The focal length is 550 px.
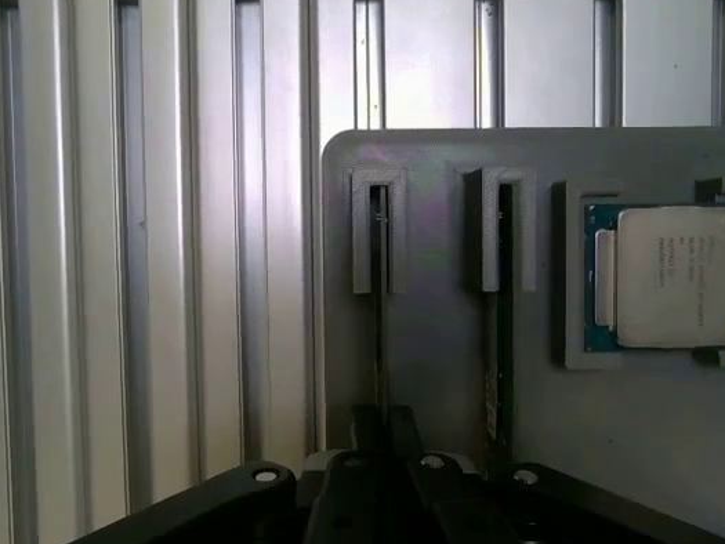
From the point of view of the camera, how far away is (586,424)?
0.588ft

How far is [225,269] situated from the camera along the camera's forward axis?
0.182 m

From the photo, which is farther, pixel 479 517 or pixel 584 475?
pixel 584 475

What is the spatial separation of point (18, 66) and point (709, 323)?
236 mm

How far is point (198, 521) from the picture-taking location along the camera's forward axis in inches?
3.37

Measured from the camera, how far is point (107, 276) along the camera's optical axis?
0.180 metres

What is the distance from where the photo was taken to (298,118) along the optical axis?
180 millimetres

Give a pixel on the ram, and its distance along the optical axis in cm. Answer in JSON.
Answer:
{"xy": [379, 330], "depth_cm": 17.1}

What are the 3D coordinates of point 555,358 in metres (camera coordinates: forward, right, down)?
(0.177, 0.062, 0.028)

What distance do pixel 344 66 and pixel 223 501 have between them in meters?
0.139

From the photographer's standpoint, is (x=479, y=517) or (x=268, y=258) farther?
(x=268, y=258)

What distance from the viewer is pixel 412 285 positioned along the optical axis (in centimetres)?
17.4

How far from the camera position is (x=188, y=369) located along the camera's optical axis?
18.3cm

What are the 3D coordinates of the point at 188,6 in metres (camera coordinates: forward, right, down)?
(0.177, -0.059, -0.090)

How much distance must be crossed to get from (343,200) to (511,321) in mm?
63

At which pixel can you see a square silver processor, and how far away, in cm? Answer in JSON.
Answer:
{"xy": [673, 275], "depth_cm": 16.4}

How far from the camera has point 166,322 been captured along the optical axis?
0.597ft

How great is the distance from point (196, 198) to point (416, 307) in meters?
0.082

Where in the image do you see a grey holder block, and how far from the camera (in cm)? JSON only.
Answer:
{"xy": [452, 385], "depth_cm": 17.7}
